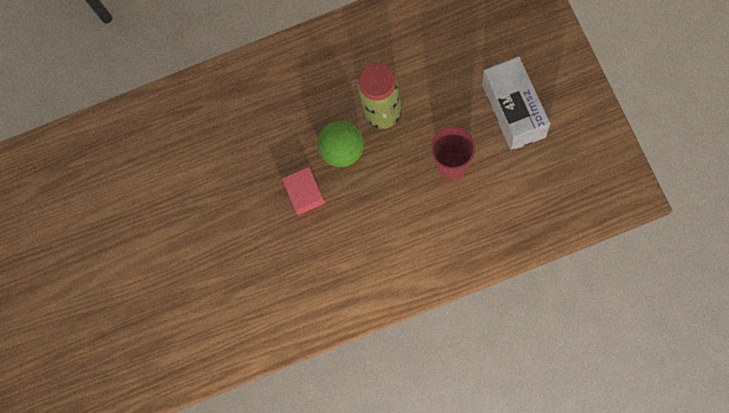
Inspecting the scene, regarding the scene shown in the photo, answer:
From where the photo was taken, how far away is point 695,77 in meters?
2.152

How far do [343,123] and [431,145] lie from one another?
0.152 meters

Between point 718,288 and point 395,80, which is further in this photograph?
point 718,288

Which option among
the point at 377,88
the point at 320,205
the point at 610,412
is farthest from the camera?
the point at 610,412

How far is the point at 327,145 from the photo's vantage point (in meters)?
1.454

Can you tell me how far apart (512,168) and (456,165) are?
0.089 metres

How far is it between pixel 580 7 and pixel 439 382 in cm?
94.6

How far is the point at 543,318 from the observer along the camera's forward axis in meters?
2.047

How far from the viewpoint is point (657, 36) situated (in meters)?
2.185

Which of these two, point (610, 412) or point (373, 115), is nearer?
point (373, 115)

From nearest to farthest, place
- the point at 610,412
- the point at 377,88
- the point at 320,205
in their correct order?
the point at 377,88
the point at 320,205
the point at 610,412

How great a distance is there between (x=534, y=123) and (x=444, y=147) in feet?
0.473

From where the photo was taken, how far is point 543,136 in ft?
4.856

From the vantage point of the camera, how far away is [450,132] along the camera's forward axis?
1426 mm

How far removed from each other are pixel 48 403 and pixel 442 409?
87.9 centimetres

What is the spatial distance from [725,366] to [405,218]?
3.046 ft

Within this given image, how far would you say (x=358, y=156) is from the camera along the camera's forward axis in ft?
4.822

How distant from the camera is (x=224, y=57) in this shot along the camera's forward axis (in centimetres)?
157.6

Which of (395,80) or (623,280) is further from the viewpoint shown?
(623,280)

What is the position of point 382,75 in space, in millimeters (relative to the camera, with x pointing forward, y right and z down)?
(1391, 26, -196)

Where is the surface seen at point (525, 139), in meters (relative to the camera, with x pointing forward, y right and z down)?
(1.460, 0.253, -0.104)

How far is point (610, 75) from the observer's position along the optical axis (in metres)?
2.172

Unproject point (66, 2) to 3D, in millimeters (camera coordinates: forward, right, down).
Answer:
(2344, -750, -514)
